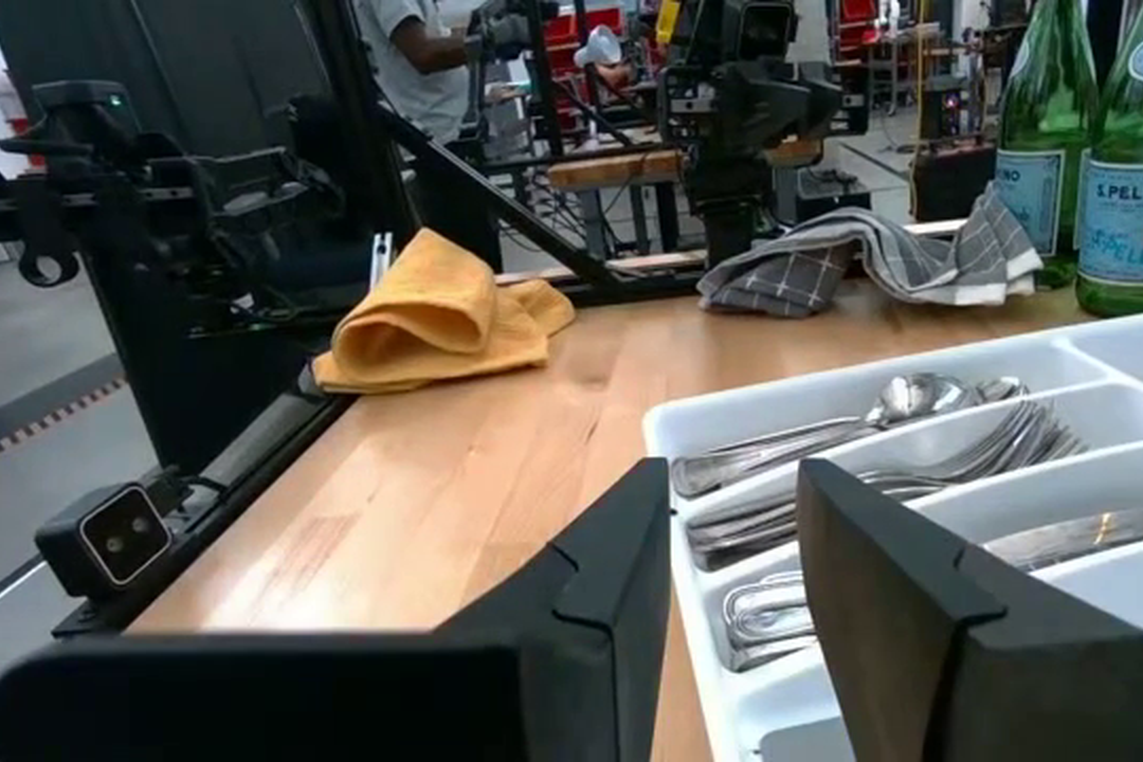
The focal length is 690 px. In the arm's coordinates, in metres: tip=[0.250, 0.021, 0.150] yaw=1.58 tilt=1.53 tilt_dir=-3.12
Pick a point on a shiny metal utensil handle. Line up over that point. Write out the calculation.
Shiny metal utensil handle: at (701, 473)
Going straight down, the gripper lands: below the image
Error right in the image: about -0.013 m
Error up in the image: about 0.258 m
Image right, in the arm's axes = (cos(yaw), sin(yaw)) = (cos(1.58), sin(1.58)) = (-0.009, 1.000)
Image up, in the arm's axes = (-sin(yaw), cos(yaw)) = (-1.000, -0.009)
Move = error right * image right + error up * image up = -0.013 * (-0.009, 1.000) + 0.258 * (-1.000, -0.009) = (-0.258, -0.015) m
Goal = tip + move = (0.250, 0.021) + (-0.258, -0.015) = (-0.008, 0.006) m
Length of the move = sqrt((-0.258)^2 + (-0.015)^2) = 0.258 m
Already lined up (within 0.02 m)? 0.258 >= 0.02, so no
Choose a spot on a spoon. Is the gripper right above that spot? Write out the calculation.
Spoon: at (921, 394)
Going straight down, the gripper lands: below the image
Error right in the image: about 0.121 m
Error up in the image: about 0.276 m
Image right, in the arm's axes = (cos(yaw), sin(yaw)) = (cos(1.58), sin(1.58)) = (-0.009, 1.000)
Image up, in the arm's axes = (-sin(yaw), cos(yaw)) = (-1.000, -0.009)
Move = error right * image right + error up * image up = 0.121 * (-0.009, 1.000) + 0.276 * (-1.000, -0.009) = (-0.277, 0.119) m
Goal = tip + move = (0.250, 0.021) + (-0.277, 0.119) = (-0.027, 0.140) m
Length of the move = sqrt((-0.277)^2 + 0.119^2) = 0.301 m
Lined up (within 0.02 m)? 0.301 >= 0.02, so no
